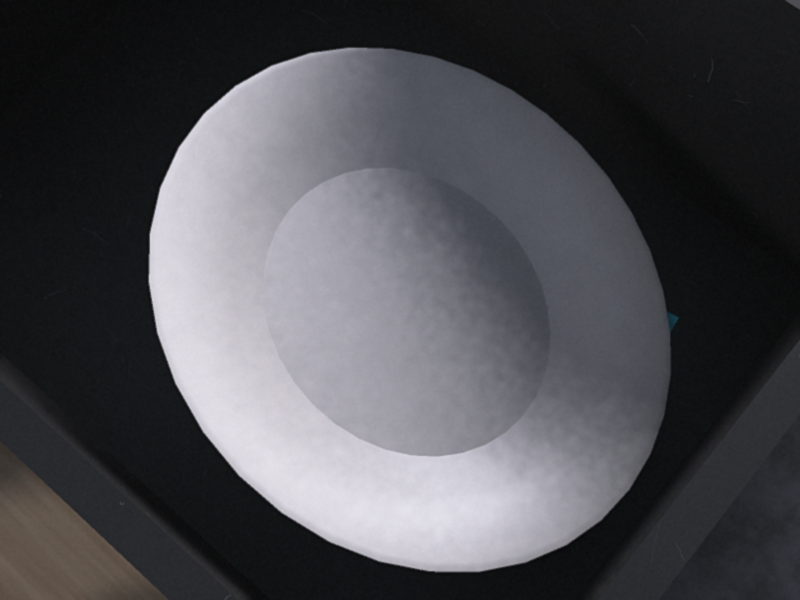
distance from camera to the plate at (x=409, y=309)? 44.3 cm.
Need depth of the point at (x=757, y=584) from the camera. 49.4 cm.
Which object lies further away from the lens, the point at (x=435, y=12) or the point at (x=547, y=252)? The point at (x=435, y=12).
